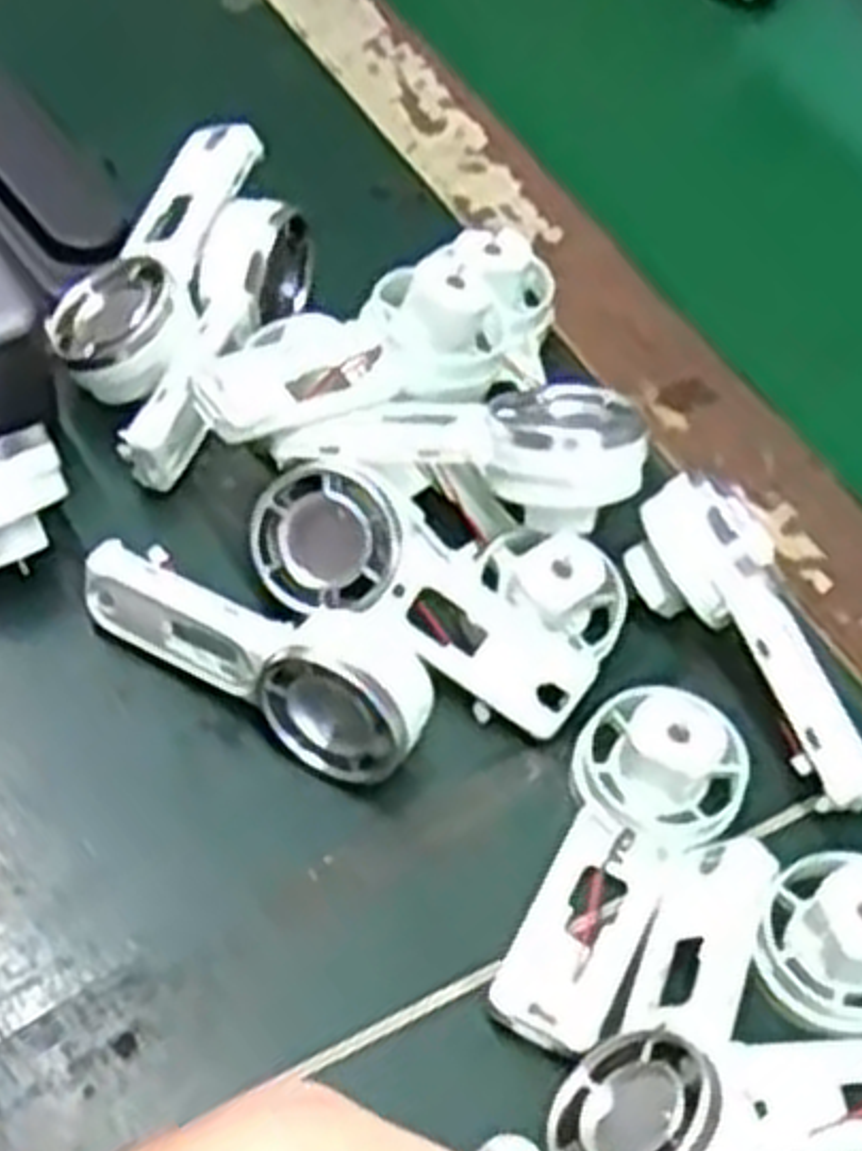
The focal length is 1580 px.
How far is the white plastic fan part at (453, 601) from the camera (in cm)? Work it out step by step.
Edges: (262, 492), (604, 664)
Actual span ≈ 9.8 cm
Span in pixels = sqrt((604 - 262)^2 + (664 - 492)^2) = 383 px
Distance = focal length * actual span / span in pixels = 1580 * 9.8 / 383 = 40.4 cm
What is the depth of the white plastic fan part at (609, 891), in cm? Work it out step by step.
Edges: (702, 698), (512, 1034)
Actual span ≈ 9.0 cm
Span in pixels = sqrt((702 - 512)^2 + (1034 - 698)^2) = 386 px
Distance = focal length * actual span / span in pixels = 1580 * 9.0 / 386 = 36.8 cm
